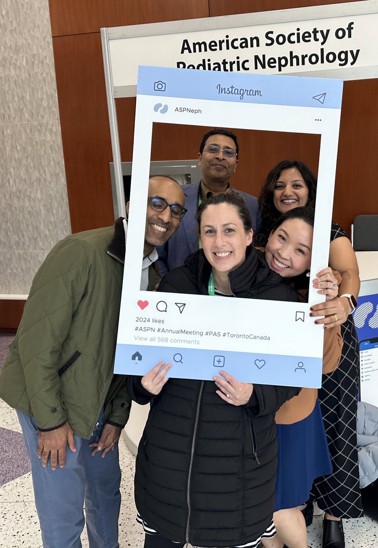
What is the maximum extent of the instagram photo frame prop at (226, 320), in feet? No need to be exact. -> 3 feet
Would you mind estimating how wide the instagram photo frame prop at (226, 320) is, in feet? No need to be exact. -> 2 feet
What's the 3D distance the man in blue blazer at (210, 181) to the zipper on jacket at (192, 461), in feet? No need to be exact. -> 3 feet
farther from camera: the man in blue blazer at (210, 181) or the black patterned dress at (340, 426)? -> the black patterned dress
